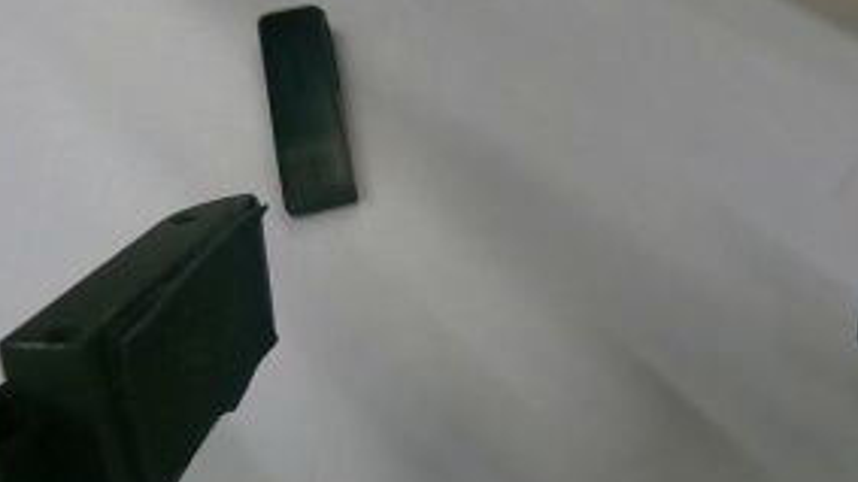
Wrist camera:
the small black block at x=307, y=107 depth estimate: 15.6 cm
width of the small black block at x=307, y=107: 1.8 cm
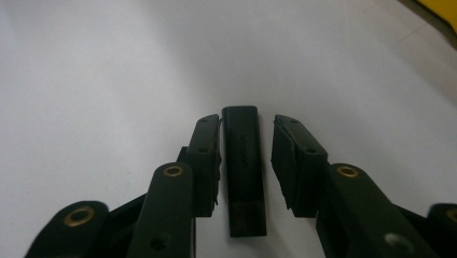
the small flat black bar at x=245, y=172 depth estimate: 10.7 cm
width of the small flat black bar at x=245, y=172: 1.6 cm
